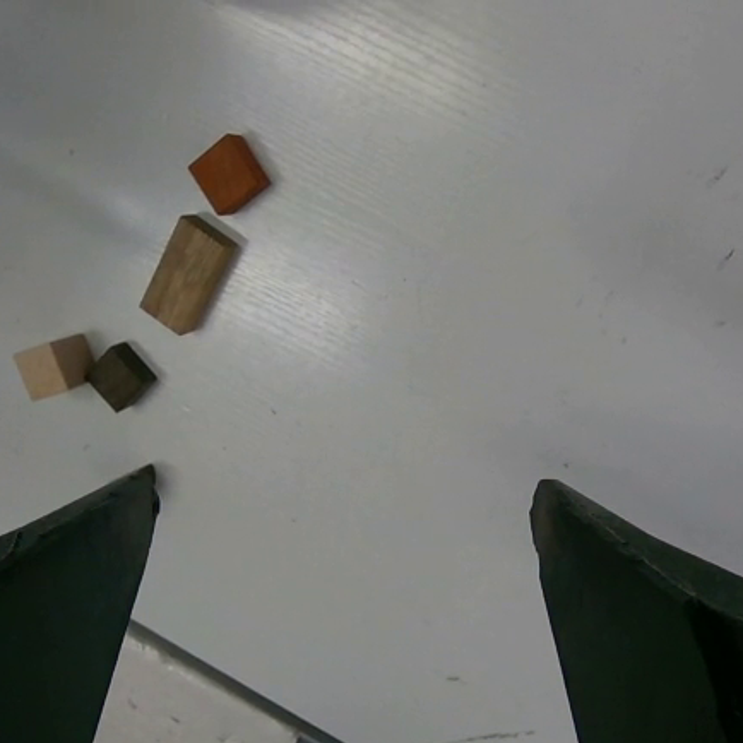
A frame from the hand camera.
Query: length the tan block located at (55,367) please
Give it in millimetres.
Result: 41 mm.
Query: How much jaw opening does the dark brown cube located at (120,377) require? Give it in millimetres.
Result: 32 mm.
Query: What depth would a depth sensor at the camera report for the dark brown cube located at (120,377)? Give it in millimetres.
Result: 394 mm.
